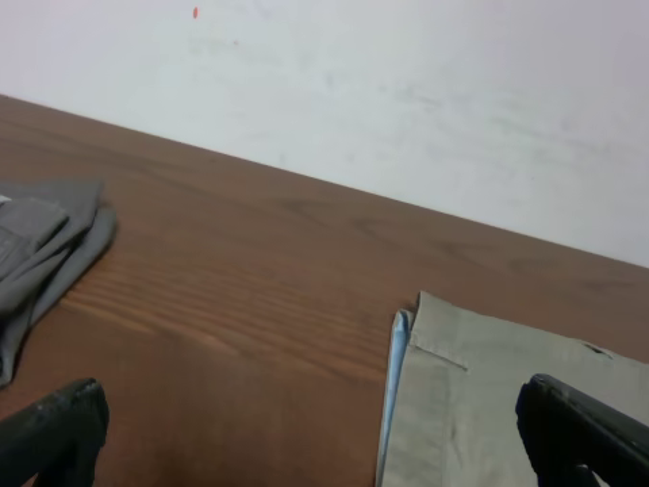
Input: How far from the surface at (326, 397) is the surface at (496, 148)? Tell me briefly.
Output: I get 16.7 inches.
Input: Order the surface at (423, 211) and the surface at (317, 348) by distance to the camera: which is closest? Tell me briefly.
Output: The surface at (317, 348) is nearer the lens.
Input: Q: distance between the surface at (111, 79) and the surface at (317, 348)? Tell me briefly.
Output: The distance is about 18.3 inches.
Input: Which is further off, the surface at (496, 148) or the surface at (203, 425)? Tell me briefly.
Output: That would be the surface at (496, 148).
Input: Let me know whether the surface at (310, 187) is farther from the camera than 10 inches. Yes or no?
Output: Yes
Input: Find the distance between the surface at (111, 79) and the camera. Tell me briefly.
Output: 22.5 inches or so.
